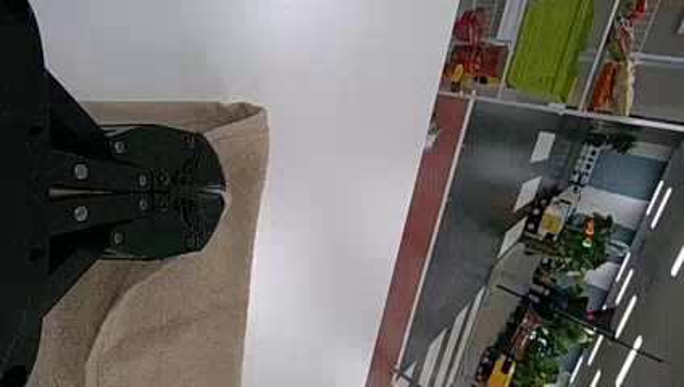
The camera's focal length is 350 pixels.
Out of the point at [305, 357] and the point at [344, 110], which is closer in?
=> the point at [344, 110]
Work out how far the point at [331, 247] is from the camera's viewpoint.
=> 471 millimetres
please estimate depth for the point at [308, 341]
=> 502 millimetres
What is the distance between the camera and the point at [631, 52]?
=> 1122 millimetres
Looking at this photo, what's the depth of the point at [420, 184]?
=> 2675 millimetres
